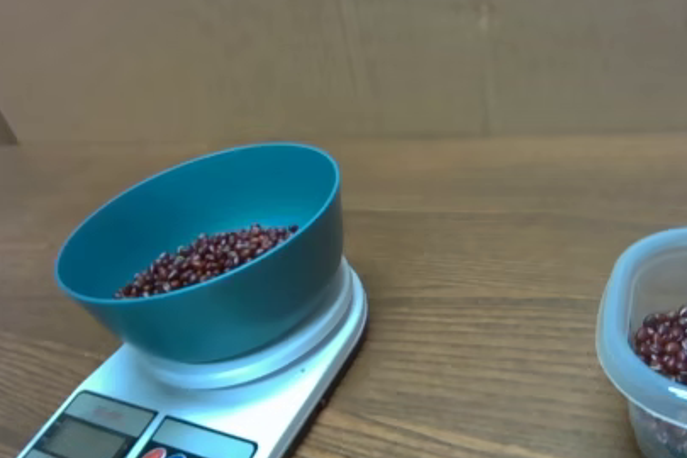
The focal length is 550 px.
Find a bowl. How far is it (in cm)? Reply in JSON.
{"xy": [267, 184], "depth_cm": 38.5}
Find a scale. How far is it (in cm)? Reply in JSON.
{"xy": [199, 423], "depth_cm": 29.7}
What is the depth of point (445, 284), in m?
0.39
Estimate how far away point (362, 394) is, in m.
0.32
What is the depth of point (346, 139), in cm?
64.2
